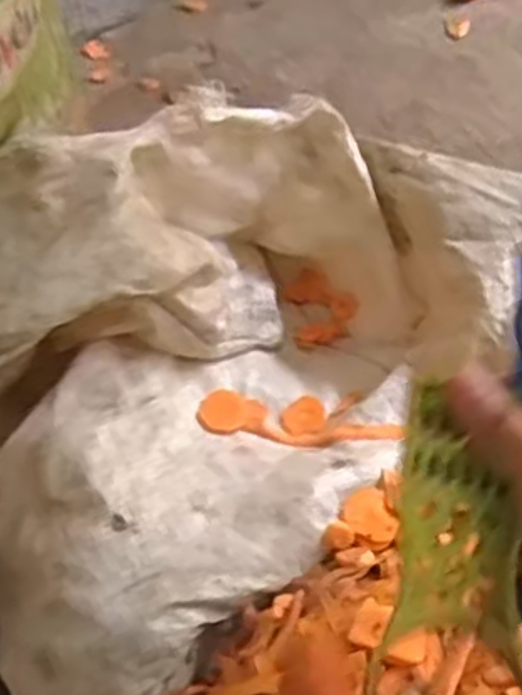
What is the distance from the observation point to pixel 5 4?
75.7 centimetres

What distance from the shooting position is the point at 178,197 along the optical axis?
2.859 feet

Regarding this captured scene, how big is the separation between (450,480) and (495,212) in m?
0.549

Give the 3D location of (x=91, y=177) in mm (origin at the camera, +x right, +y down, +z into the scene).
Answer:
(-116, -115, 732)

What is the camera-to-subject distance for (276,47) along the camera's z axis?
4.419 feet

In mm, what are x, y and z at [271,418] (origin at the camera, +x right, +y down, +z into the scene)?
(9, 61, 819)

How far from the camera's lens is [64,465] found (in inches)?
28.04

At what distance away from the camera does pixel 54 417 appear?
2.475 feet

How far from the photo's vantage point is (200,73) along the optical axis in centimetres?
133.8

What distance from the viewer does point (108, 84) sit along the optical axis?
1.281 meters

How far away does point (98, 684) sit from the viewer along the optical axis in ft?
2.201

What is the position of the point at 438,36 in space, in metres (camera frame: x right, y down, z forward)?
(0.235, -0.397, 1.327)

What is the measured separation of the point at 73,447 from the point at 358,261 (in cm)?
32.8

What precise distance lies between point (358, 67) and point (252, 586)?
851 mm

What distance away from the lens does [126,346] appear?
31.75 inches
